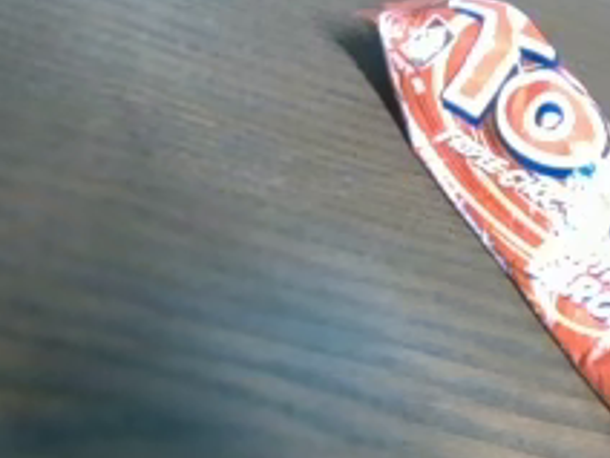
range to the surface at 551,427	22.3 centimetres
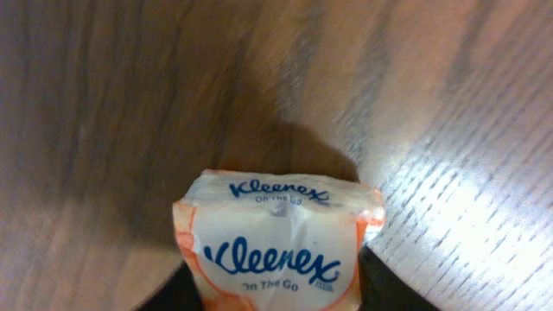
range to the surface at 455,54	7.6 centimetres
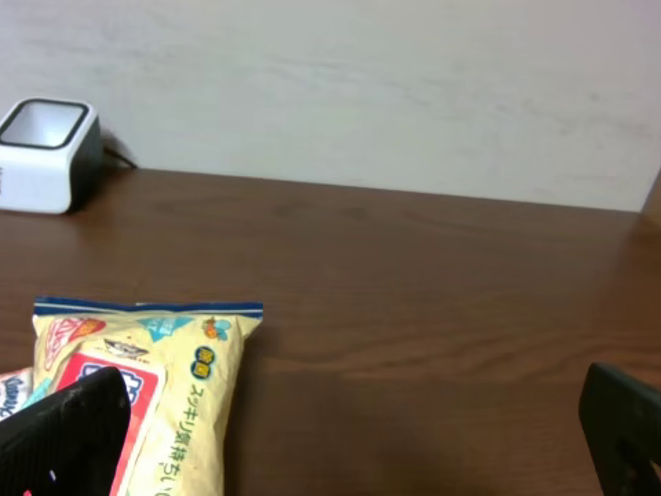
range to the surface at 398,267	44.8 centimetres
